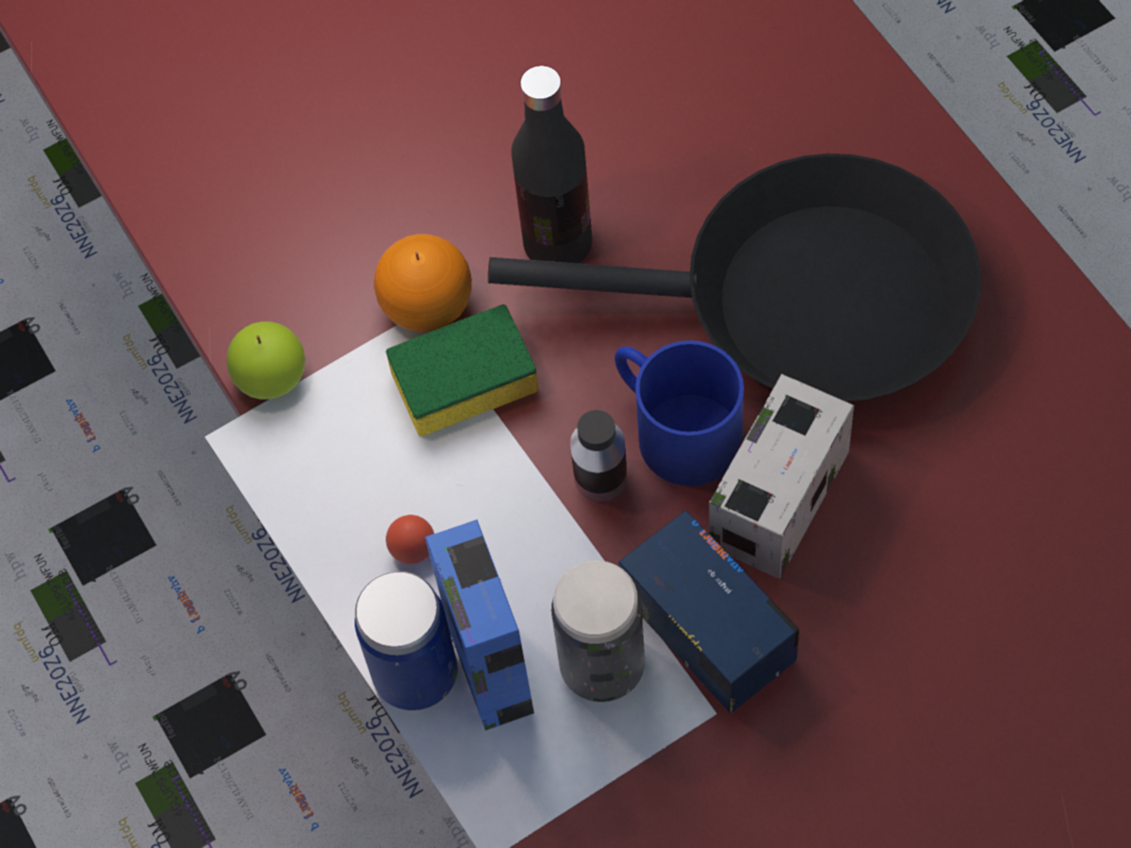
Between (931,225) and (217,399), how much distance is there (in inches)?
46.78

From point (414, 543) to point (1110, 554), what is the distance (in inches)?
21.73

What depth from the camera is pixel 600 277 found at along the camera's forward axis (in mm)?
1973

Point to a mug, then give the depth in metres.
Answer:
[686, 404], 1.973 metres

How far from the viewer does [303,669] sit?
108.93 inches

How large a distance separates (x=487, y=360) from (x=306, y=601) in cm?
91.4

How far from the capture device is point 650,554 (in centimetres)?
184.6

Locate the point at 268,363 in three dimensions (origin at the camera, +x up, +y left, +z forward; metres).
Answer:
(0.050, 0.243, 1.954)

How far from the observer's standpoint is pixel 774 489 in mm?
1846

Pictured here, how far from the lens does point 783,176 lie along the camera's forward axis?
6.679 feet

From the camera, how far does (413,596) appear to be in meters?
1.772

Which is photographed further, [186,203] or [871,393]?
[186,203]

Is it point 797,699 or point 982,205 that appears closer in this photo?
point 797,699

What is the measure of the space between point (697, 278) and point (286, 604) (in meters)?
0.986

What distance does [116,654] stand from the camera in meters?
2.789

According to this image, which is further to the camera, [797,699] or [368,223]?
[368,223]

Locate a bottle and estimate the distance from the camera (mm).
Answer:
(550, 175), 1920 mm

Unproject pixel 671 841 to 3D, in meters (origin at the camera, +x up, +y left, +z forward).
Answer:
(-0.316, -0.080, 1.804)

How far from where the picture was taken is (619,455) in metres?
1.888
